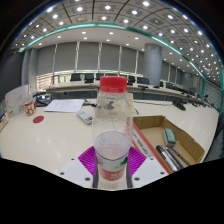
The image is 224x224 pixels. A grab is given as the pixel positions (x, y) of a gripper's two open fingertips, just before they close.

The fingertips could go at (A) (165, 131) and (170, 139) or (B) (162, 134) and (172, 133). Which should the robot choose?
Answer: B

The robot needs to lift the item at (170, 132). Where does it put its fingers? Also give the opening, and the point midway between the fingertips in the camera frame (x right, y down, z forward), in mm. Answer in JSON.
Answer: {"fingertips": [[160, 135], [175, 138]], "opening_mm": 84, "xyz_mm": [252, 115, 321]}

